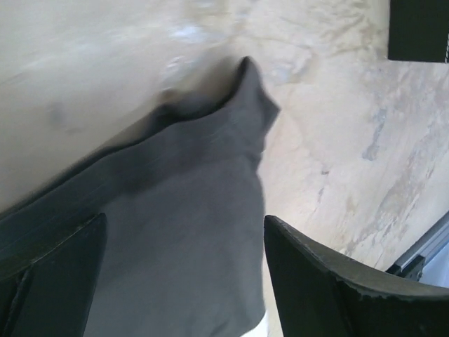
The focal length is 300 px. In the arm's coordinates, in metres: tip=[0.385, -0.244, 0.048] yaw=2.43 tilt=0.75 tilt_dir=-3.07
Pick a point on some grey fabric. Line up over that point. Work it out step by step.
Grey fabric: at (174, 187)
Where the gripper would land: (156, 197)
Error right in the picture ≈ 0.012 m
Error up in the picture ≈ 0.003 m
Picture right, in the arm's axes = (cos(yaw), sin(yaw)) = (cos(2.43), sin(2.43)) = (-0.757, 0.653)
Picture up, in the arm's axes = (-sin(yaw), cos(yaw)) = (-0.653, -0.757)
Move = error right * picture right + error up * picture up = 0.012 * (-0.757, 0.653) + 0.003 * (-0.653, -0.757) = (-0.011, 0.006) m
Target = tip + move = (0.385, -0.244) + (-0.011, 0.006) = (0.374, -0.238) m
Distance to move = sqrt((-0.011)^2 + 0.006^2) = 0.013 m
Lined up already (within 0.02 m)? 0.013 < 0.02, so yes
